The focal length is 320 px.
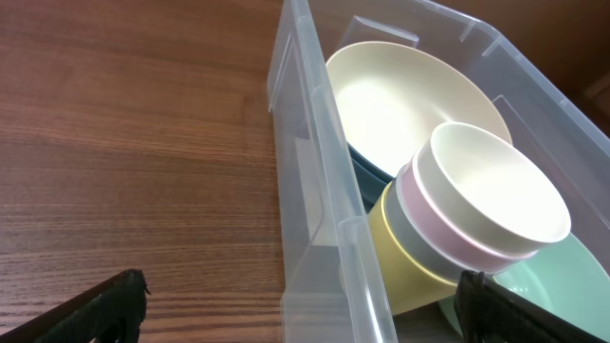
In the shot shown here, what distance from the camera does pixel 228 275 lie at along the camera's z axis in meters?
0.23

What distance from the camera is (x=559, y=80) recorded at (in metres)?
0.86

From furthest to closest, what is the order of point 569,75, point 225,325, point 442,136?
point 569,75
point 225,325
point 442,136

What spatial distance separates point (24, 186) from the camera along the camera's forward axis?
21.5 centimetres

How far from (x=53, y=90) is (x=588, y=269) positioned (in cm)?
45.8

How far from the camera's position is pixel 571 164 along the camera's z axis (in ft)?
0.97

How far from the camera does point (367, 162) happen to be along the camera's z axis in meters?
0.25

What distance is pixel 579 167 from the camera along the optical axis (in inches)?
11.44

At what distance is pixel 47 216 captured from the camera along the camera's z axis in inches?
8.17

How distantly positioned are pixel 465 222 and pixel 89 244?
221 millimetres

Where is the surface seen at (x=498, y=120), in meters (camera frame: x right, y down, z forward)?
(0.203, -0.053, 0.339)

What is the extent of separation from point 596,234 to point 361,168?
20.7 centimetres

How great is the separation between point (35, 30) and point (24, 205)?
0.687ft

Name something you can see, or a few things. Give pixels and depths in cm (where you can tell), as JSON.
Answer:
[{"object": "large bowl", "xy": [401, 101], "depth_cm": 37.8}, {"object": "teal bowl", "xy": [570, 280], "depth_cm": 25.3}, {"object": "container wall", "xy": [307, 171]}]

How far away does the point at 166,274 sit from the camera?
0.690 ft

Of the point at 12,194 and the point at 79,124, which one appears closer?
the point at 12,194

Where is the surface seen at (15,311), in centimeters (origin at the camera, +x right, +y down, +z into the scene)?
(-15.6, 7.6, 17.2)

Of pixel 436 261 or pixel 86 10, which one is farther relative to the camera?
pixel 86 10
